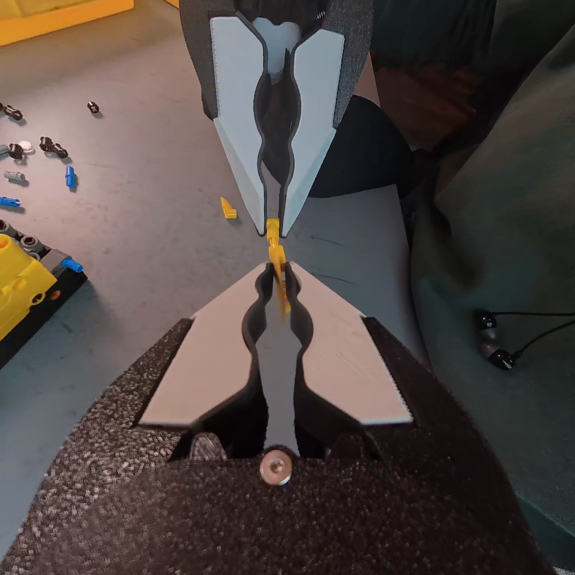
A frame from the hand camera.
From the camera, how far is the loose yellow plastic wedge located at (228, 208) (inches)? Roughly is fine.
9 inches.

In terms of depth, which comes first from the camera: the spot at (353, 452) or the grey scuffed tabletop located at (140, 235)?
The spot at (353, 452).

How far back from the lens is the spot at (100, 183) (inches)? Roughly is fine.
8 inches.

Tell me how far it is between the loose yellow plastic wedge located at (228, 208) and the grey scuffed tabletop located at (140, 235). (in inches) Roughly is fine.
3 inches.

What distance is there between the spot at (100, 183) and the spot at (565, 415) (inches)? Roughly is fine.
13 inches.

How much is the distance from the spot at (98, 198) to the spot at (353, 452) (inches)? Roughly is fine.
9 inches.

